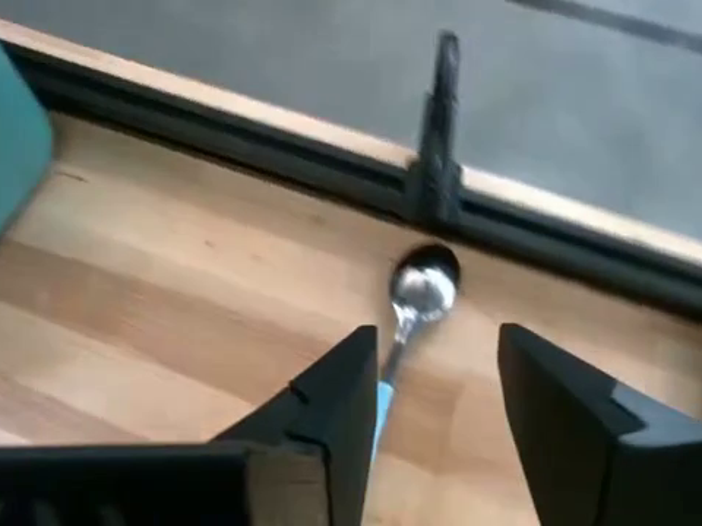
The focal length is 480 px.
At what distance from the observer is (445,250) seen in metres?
0.213

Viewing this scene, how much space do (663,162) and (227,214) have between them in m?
1.202

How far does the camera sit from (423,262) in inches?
8.23

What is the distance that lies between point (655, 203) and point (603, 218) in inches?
41.05

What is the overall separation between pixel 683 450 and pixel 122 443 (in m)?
0.201

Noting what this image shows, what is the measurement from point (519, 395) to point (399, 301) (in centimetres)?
11.7

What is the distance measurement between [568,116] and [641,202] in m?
0.280

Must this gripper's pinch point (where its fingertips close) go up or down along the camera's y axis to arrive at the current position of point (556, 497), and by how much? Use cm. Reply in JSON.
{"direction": "down", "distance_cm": 1.9}

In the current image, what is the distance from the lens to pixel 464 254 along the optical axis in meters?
0.213

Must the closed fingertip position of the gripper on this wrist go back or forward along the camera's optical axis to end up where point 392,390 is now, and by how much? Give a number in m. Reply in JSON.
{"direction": "forward", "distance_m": 0.084}

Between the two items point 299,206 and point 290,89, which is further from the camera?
point 290,89

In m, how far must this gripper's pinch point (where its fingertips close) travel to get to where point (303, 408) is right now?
0.049

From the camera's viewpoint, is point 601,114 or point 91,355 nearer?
point 91,355

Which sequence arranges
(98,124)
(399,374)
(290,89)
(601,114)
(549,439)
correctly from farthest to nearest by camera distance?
(290,89)
(601,114)
(98,124)
(399,374)
(549,439)

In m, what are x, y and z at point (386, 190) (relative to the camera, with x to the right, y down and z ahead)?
(0.017, -0.033, 0.216)

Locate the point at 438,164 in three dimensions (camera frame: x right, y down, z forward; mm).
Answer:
(36, -40, 192)

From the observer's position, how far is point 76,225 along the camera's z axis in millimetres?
235

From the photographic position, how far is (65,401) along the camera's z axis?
0.203m

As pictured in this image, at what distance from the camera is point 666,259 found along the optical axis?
7.48 inches

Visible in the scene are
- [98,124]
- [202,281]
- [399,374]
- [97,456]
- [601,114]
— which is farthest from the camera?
[601,114]

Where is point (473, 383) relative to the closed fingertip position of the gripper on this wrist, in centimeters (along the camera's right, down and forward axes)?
(2.9, 3.1, 8.4)

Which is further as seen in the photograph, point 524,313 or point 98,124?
point 98,124

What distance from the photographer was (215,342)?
208 millimetres

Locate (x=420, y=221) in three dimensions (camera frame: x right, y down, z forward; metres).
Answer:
(0.031, -0.018, 0.208)

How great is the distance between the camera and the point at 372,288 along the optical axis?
212mm

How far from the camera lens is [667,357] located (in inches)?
7.40

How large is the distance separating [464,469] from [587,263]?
99mm
